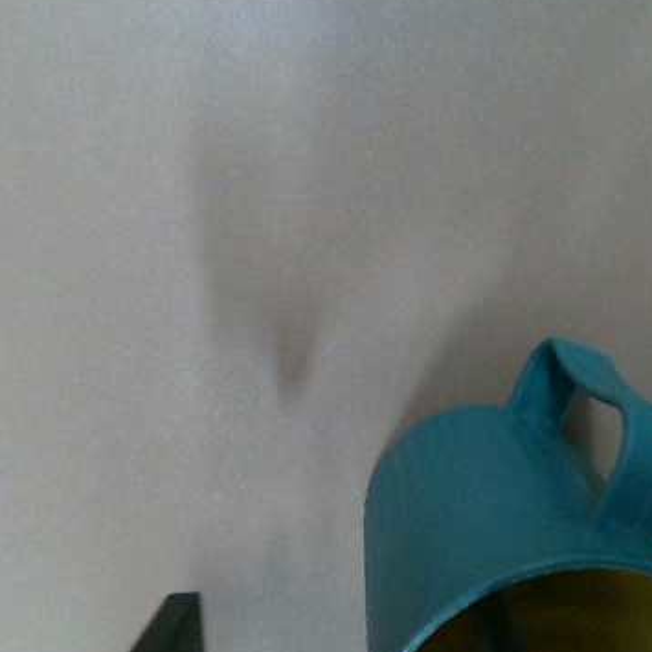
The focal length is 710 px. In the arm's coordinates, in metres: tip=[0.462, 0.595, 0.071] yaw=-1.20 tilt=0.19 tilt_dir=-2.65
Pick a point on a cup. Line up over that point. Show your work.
Cup: pixel (507, 504)
Going straight down, the gripper lands at: (343, 488)
Offset right in the picture ≈ 0.039 m
Offset up in the picture ≈ 0.030 m, after correcting for the viewing angle (in raw pixels, the point is below the landing spot)
Picture right, in the arm's axes = (cos(yaw), sin(yaw)) = (cos(-1.20), sin(-1.20)) = (0.362, -0.932)
Picture up, in the arm's axes = (-sin(yaw), cos(yaw)) = (0.932, 0.362)
Move = offset right * picture right + offset up * picture up = 0.039 * (0.362, -0.932) + 0.030 * (0.932, 0.362) = (0.042, -0.025) m
Target = tip + move = (0.462, 0.595) + (0.042, -0.025) = (0.504, 0.570) m
Distance to move = sqrt(0.042^2 + (-0.025)^2) = 0.049 m
Lined up before the move (within 0.02 m)? 0.049 >= 0.02, so no
